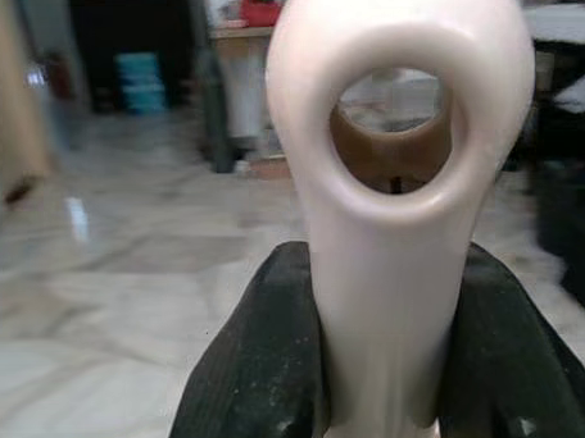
[request] Please tell me the depth of the cream broom handle near 389,246 as seen from the camera. Answer in cm. Leave out the unit.
[reply] 6.1
[request] Distance of the spot at 399,309 from the lens (cm)? Leave out the unit.
[reply] 6.5
[request] The spot at 189,401 — depth (cm)? Leave out the unit.
[reply] 6.4
[request] What's the camera depth reading for the spot at 347,316 (cm)? Leave out the unit.
[reply] 6.8
[request] How far apart are the cream broom handle near 389,246 and the spot at 189,401 in real space, point to point (cm)? Leave out the unit.
[reply] 3.1
[request] What is the distance between the camera and the spot at 529,305 (cm)? Leave out the unit.
[reply] 7.3
[request] Need depth of the spot at 329,332 from the camera. Answer in cm. Leave out the unit.
[reply] 7.0
[request] How far is the spot at 397,329 from me, looking through this camera (cm)? Leave out the unit.
[reply] 6.7
